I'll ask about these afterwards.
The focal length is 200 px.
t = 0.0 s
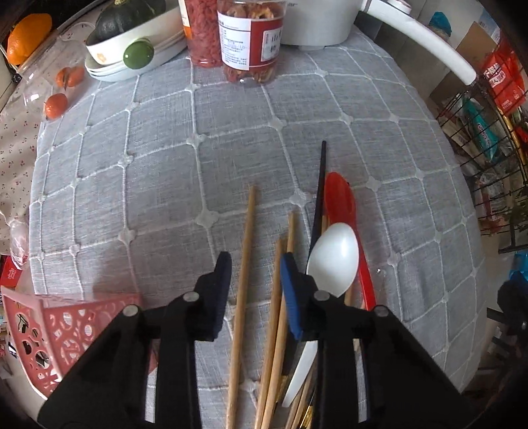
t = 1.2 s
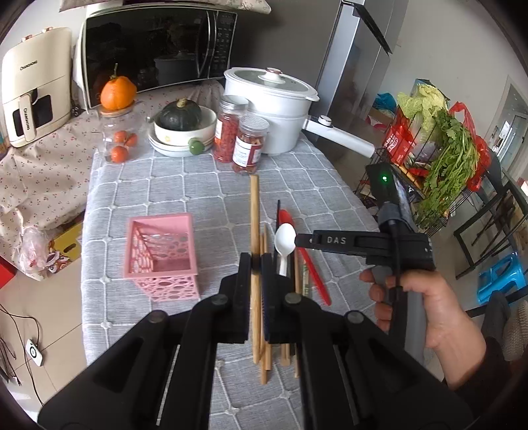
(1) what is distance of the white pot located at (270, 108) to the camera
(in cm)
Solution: 39.2
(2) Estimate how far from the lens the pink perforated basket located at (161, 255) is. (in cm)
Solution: 26.3
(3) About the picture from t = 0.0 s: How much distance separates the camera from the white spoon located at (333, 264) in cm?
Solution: 12.4
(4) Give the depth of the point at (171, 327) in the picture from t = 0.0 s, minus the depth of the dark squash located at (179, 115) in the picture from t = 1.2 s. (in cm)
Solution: -32.3
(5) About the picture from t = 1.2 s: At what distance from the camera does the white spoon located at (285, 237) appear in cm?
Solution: 32.4
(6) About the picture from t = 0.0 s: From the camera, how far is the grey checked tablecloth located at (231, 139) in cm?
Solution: 16.4
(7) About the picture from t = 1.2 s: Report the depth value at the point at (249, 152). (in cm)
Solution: 38.9
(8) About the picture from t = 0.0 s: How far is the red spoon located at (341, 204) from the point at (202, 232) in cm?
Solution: 10.6
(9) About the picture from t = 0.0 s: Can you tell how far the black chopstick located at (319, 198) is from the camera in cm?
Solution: 15.1
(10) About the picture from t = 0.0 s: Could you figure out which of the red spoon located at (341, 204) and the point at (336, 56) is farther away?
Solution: point at (336, 56)
